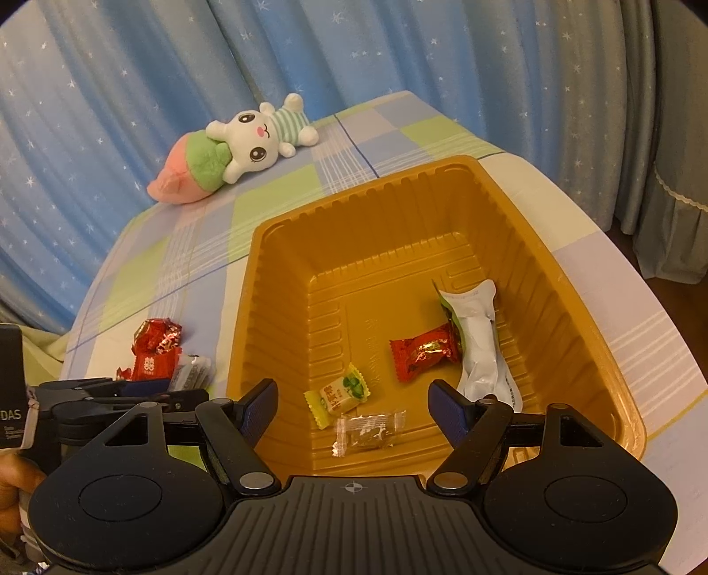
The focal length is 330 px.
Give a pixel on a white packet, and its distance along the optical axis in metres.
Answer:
(480, 340), 0.199 metres

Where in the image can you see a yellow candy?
(343, 393)

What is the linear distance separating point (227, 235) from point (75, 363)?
36.9 centimetres

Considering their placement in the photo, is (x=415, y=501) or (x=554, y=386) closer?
(x=415, y=501)

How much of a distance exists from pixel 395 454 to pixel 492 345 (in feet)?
0.307

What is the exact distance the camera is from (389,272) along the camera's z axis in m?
0.297

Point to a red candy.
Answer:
(422, 352)

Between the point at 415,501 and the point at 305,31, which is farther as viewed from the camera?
the point at 305,31

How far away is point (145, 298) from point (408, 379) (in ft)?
1.384

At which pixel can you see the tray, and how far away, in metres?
(252, 309), 0.238 metres

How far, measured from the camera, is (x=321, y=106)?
71.1 centimetres

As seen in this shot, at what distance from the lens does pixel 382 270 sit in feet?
0.990

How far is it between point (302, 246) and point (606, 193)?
1.244m

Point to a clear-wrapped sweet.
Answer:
[369,431]

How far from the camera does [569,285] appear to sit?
0.154 metres

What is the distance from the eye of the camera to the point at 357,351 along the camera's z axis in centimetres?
25.9

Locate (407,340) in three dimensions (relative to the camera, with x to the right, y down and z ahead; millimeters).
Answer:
(40, 25, 235)

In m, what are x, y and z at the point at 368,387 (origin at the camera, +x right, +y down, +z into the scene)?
(0.012, 0.059, 0.236)

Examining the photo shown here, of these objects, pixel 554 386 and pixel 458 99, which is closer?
pixel 554 386

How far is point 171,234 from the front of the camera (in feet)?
1.792

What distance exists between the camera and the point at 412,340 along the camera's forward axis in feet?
0.757

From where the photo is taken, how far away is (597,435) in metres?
0.063
